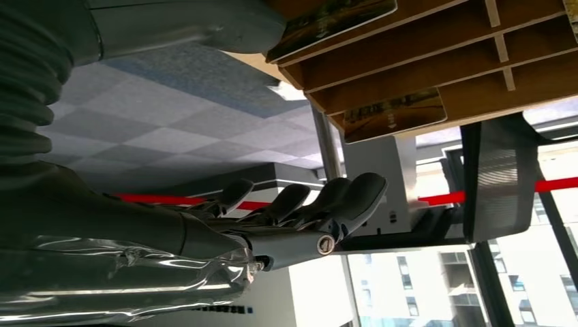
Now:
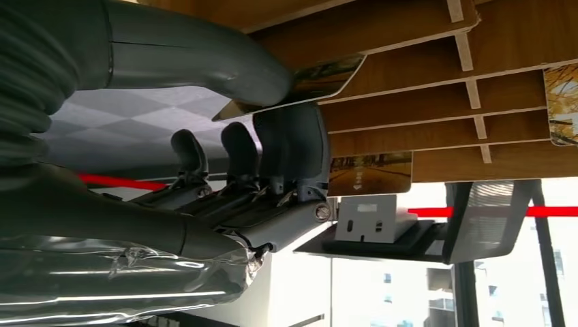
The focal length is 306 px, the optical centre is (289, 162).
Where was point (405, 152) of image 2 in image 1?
[430, 88]
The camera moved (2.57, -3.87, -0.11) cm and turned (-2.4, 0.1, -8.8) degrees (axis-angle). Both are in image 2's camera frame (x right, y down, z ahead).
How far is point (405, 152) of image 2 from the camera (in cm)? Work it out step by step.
In image 1: (430, 88)
Lens distortion: small
With the camera's turn undone = (430, 88) rotated by (2.4, -0.1, 8.8) degrees = (441, 97)
Disparity in y = 97 - 152 = -55 px
Pixels from centre = 97 - 162 = -65 px
Depth = (focal length * move down - pixels from centre * move ahead) / disparity = (306 * (-3.87) - (-65) * (-0.11)) / (-55) = (-1184.22 - 7.15) / (-55) = -1191.37 / (-55) = 21.7 cm
